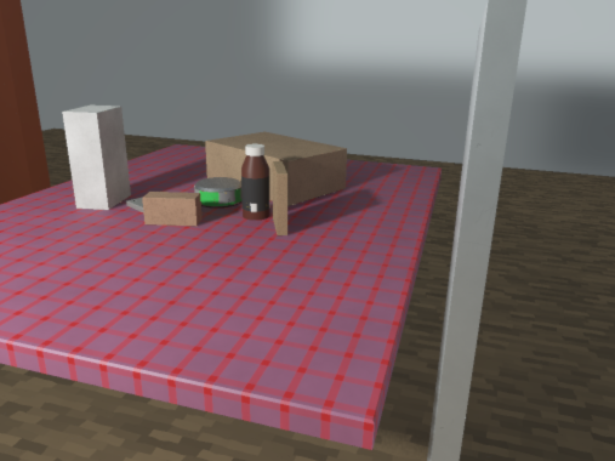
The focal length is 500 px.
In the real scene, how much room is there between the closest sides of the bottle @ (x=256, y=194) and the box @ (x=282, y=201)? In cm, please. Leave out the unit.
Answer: 1
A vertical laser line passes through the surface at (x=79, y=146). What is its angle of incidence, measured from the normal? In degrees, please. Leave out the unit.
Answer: 90
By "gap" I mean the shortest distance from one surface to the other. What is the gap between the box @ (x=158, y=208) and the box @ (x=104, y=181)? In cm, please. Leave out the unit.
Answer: 9
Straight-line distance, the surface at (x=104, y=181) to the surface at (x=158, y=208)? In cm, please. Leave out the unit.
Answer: 13
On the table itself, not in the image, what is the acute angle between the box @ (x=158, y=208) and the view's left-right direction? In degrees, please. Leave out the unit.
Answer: 3
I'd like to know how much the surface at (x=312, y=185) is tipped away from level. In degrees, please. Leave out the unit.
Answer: 90
